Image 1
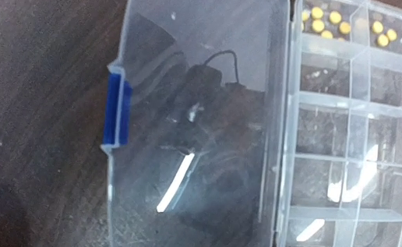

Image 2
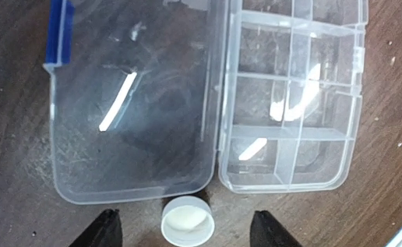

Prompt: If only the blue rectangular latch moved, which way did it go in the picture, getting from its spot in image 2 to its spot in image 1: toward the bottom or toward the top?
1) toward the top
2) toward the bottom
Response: 2)

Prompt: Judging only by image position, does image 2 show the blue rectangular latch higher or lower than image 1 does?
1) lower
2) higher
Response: 2)

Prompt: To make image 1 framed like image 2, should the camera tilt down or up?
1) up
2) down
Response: 2)

